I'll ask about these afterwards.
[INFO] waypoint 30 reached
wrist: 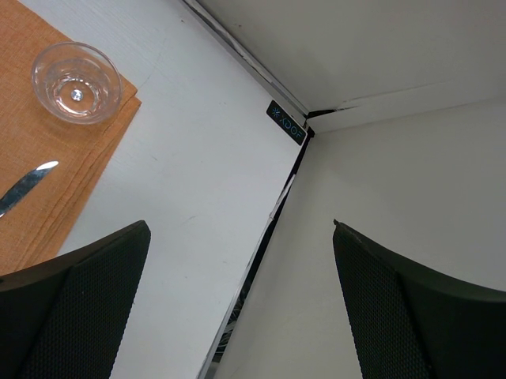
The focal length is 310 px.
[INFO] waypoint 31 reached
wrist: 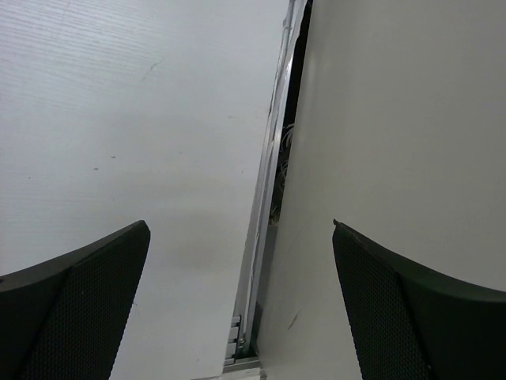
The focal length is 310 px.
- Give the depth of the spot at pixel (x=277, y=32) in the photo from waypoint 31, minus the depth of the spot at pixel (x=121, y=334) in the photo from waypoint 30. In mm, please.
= 249
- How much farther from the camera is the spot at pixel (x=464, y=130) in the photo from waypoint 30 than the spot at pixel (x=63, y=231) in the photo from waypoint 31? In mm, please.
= 110
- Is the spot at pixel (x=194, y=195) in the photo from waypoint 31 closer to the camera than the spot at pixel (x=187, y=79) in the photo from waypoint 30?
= Yes.
